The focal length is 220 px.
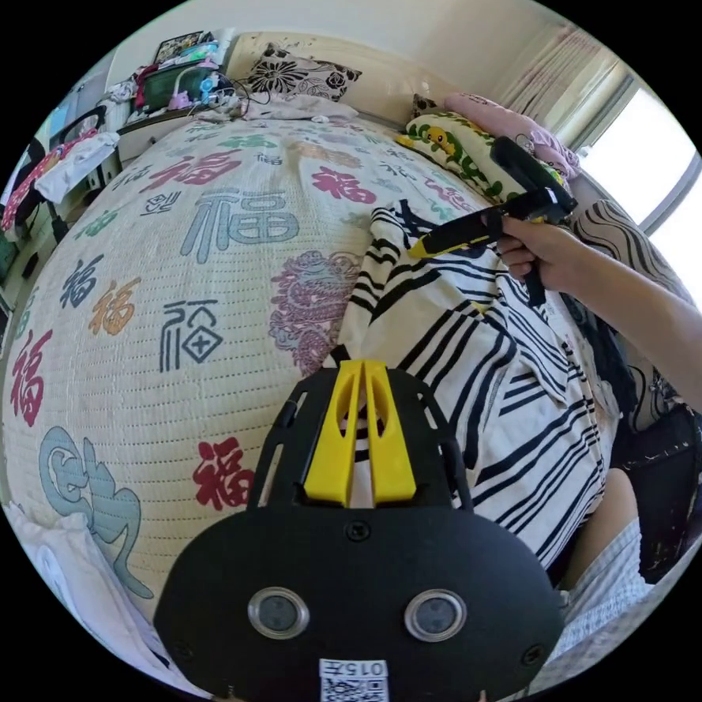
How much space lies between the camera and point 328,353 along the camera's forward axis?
0.624 ft

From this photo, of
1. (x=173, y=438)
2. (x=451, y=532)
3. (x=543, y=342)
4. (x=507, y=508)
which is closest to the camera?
(x=451, y=532)

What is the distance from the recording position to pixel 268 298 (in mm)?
197

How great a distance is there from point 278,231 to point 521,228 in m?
0.270

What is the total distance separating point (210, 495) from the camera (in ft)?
0.377

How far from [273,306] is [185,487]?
16.4cm

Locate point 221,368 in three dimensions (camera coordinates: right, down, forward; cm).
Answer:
(-10.1, 1.3, 15.7)

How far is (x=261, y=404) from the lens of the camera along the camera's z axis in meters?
0.155

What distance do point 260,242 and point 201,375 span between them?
0.163 metres

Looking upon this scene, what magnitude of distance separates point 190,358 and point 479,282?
0.397 m

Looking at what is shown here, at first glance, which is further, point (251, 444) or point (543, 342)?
point (543, 342)

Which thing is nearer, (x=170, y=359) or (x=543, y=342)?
(x=170, y=359)

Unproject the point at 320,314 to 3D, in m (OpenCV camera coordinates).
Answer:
(-0.029, -0.034, 0.205)

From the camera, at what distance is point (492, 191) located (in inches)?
29.96

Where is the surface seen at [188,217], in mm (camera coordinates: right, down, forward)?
(-214, -173, 213)

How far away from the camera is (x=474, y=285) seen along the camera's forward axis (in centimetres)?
31.0

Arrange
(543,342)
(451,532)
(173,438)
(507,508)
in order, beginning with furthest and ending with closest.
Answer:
(543,342), (507,508), (173,438), (451,532)

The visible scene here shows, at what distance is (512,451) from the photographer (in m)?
0.198

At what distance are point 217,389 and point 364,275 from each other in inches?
7.16

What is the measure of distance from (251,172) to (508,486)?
599 millimetres

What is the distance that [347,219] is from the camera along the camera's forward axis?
293mm

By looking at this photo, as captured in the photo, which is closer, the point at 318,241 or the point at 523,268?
the point at 523,268

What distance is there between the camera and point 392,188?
1.338 feet
